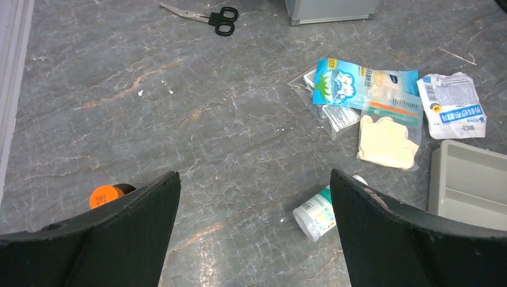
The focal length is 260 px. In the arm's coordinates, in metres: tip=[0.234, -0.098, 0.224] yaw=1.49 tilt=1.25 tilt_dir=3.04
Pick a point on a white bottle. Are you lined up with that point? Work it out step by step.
White bottle: at (314, 214)
Spot straight below the gripper: (249, 215)
Offset right in the picture ~ 0.077 m
Offset up in the picture ~ -0.005 m
Picture right, in the arm's axes = (cos(yaw), sin(yaw)) = (cos(1.49), sin(1.49)) = (0.081, 0.997)
Picture up, in the arm's axes = (-sin(yaw), cos(yaw)) = (-0.997, 0.081)
Move = offset right * picture right + offset up * picture up = 0.077 * (0.081, 0.997) + (-0.005) * (-0.997, 0.081) = (0.011, 0.076) m
Target = tip + move = (0.234, -0.098) + (0.011, 0.076) = (0.245, -0.022) m
Length of the move = sqrt(0.011**2 + 0.076**2) = 0.077 m
Lined up (within 0.02 m)? 0.077 >= 0.02, so no
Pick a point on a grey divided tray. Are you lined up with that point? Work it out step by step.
Grey divided tray: at (467, 200)
Spot straight below the gripper: (249, 215)
Offset right in the picture ~ 0.306 m
Offset up in the picture ~ 0.016 m
Picture right, in the arm's axes = (cos(yaw), sin(yaw)) = (cos(1.49), sin(1.49)) = (0.081, 0.997)
Picture up, in the arm's axes = (-sin(yaw), cos(yaw)) = (-0.997, 0.081)
Move = offset right * picture right + offset up * picture up = 0.306 * (0.081, 0.997) + 0.016 * (-0.997, 0.081) = (0.009, 0.306) m
Target = tip + move = (0.234, -0.098) + (0.009, 0.306) = (0.243, 0.208) m
Length of the move = sqrt(0.009**2 + 0.306**2) = 0.306 m
Lined up (within 0.02 m)? 0.306 >= 0.02, so no
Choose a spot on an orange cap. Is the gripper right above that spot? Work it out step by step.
Orange cap: at (106, 194)
Spot straight below the gripper: (249, 215)
Offset right in the picture ~ -0.144 m
Offset up in the picture ~ 0.011 m
Picture right, in the arm's axes = (cos(yaw), sin(yaw)) = (cos(1.49), sin(1.49)) = (0.081, 0.997)
Picture up, in the arm's axes = (-sin(yaw), cos(yaw)) = (-0.997, 0.081)
Move = offset right * picture right + offset up * picture up = -0.144 * (0.081, 0.997) + 0.011 * (-0.997, 0.081) = (-0.023, -0.143) m
Target = tip + move = (0.234, -0.098) + (-0.023, -0.143) = (0.211, -0.241) m
Length of the move = sqrt((-0.023)**2 + (-0.143)**2) = 0.145 m
Lined up (within 0.02 m)? 0.145 >= 0.02, so no
